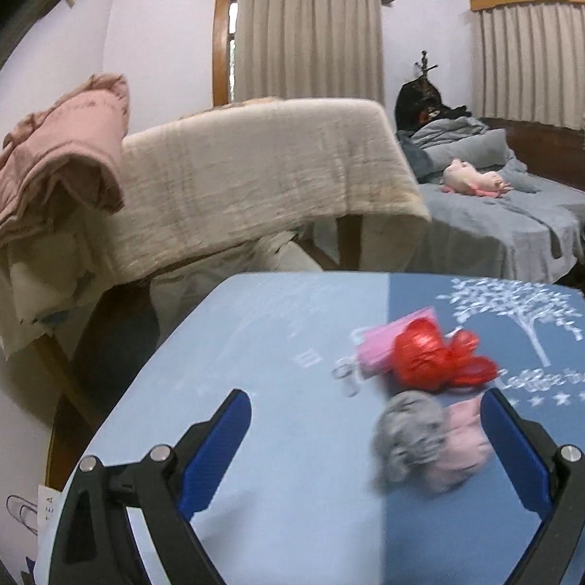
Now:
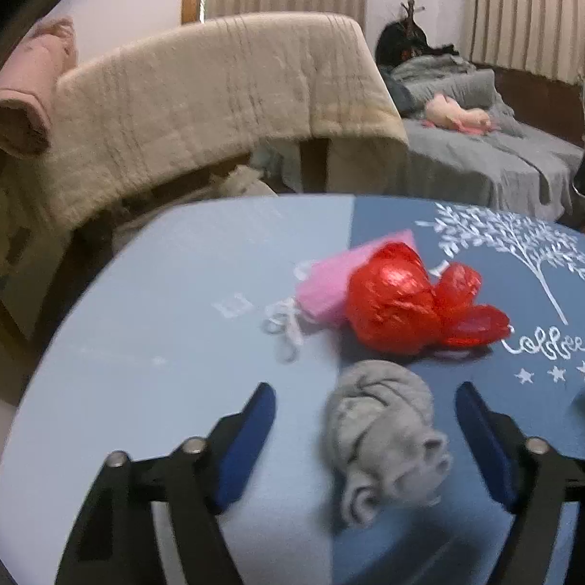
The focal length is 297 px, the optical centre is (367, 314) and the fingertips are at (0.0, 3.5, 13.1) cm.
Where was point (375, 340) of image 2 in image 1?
[410, 380]
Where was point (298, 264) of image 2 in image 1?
[353, 330]
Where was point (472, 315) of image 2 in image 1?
[470, 363]
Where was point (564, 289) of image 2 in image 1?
[550, 340]
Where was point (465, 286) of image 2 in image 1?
[466, 344]
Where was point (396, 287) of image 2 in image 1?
[423, 346]
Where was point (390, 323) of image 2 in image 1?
[419, 369]
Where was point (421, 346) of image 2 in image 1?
[439, 384]
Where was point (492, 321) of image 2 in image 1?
[484, 367]
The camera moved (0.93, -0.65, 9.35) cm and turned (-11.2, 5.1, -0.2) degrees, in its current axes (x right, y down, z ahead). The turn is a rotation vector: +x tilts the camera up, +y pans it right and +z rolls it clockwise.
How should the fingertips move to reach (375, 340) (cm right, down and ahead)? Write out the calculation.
In image 1: (410, 380)
Lens distortion: too large to triangulate
Depth by eye ≈ 15.2 cm
Right of the camera = (x − centre x) × depth ÷ focal length = (375 − 367) × 15.2 ÷ 297 = 0.4 cm
Down from the camera = (y − centre y) × depth ÷ focal length = (340 − 314) × 15.2 ÷ 297 = 1.3 cm
Offset = (right, down, depth) − fingertips = (0.4, 1.3, 15.2) − (0.0, 3.5, 13.1) = (0.4, -2.2, 2.1) cm
Between the fingers? no
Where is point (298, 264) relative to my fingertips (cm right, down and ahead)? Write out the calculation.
In image 1: (353, 330)
Lens distortion: small
Without the rotation = (353, 330) rotated by (11.2, -5.1, 0.2) degrees = (326, 271)
Disparity in x = 326 − 298 = 28 px
Pixels from centre = 326 − 367 = -41 px
Depth = (focal length × move right − pixels from centre × move ahead) ÷ disparity = (297 × 0.93 − (-41) × 9.35) ÷ 28 = (276.21 − (-383.35)) ÷ 28 = 659.56 ÷ 28 = 23.6 cm
Right of the camera ≈ -5.6 cm
Down from the camera ≈ -4.1 cm
Offset = (right, down, depth) − fingertips = (-5.6, -4.1, 23.6) − (0.0, 3.5, 13.1) = (-5.6, -7.6, 10.5) cm
Between the fingers? no
